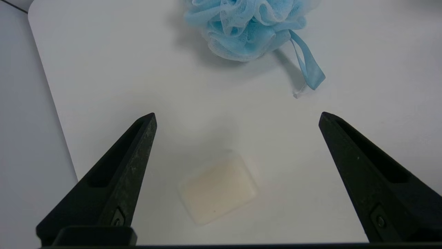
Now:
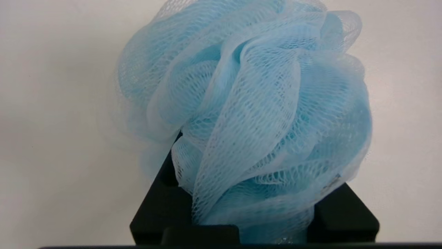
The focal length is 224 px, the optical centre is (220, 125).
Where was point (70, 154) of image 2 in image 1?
[156, 37]
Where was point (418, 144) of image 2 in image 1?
[373, 39]
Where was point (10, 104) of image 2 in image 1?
[134, 8]
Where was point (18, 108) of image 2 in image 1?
[137, 11]
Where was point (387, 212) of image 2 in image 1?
[350, 86]
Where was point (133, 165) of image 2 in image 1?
[190, 45]
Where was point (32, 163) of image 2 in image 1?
[134, 41]
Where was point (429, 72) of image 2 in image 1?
out of view
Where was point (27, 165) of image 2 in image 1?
[131, 42]
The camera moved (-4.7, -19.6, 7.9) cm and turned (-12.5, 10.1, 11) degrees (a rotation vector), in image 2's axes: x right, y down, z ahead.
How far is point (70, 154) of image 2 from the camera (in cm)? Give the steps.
Match in image 1: (156, 37)
Lens distortion: small
With the camera's turn undone = (156, 37) rotated by (12.5, -10.1, -11) degrees = (75, -14)
Shift in y = -14 - 154 = -168 px
Pixels from centre = -14 - 125 = -139 px
Depth = (focal length × move down - pixels from centre × move ahead) / shift = (224 × (-19.6) - (-139) × 7.9) / (-168) = (-4390.4 - (-1098.1)) / (-168) = -3292.3 / (-168) = 19.6 cm
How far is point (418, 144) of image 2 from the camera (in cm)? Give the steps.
Match in image 1: (373, 39)
Lens distortion: small
With the camera's turn undone = (373, 39) rotated by (12.5, -10.1, -11) degrees = (312, -37)
Shift in y = -37 - 144 = -181 px
Pixels from centre = -37 - 125 = -162 px
Depth = (focal length × move down - pixels from centre × move ahead) / shift = (224 × (-19.6) - (-162) × 7.9) / (-181) = (-4390.4 - (-1279.8)) / (-181) = -3110.6 / (-181) = 17.2 cm
